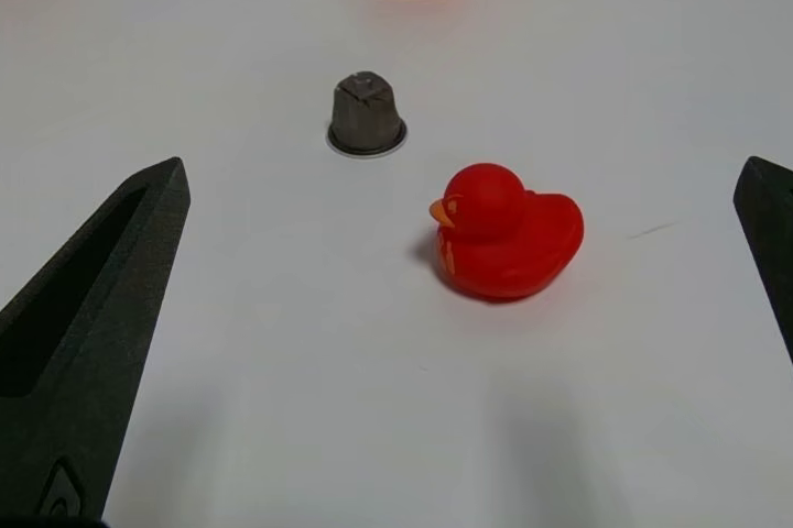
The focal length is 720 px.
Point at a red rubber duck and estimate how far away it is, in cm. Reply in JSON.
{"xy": [509, 233], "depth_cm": 24.5}
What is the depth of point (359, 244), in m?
0.274
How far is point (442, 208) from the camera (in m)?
0.249
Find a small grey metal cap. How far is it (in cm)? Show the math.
Pixel: (366, 112)
Endpoints: (362, 157), (376, 74)
Apparent size = √((376 − 362)² + (157 − 74)²) = 84 px
Physical size ≈ 3.6 cm
Distance from the camera = focal length × physical size / apparent size = 720 × 3.6 / 84 = 30.9 cm
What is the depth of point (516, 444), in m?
0.210
